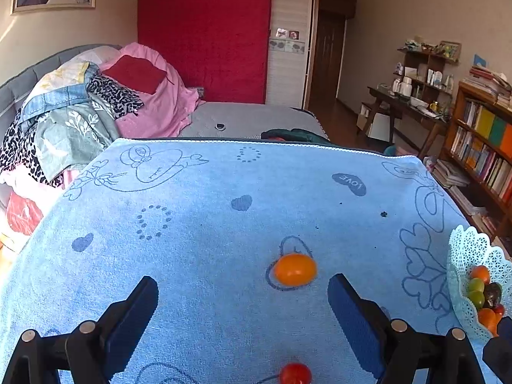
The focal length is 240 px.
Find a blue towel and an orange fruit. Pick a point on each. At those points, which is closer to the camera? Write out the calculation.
Blue towel: at (201, 216), depth ≈ 31.9 cm
Orange fruit: at (295, 270), depth ≈ 23.0 cm
Comparison: 23.0 < 31.9
Answer: orange fruit
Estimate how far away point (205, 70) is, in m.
2.581
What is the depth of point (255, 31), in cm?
225.3
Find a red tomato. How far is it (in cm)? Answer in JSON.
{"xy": [295, 375], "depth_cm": 15.4}
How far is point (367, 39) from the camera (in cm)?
280.1
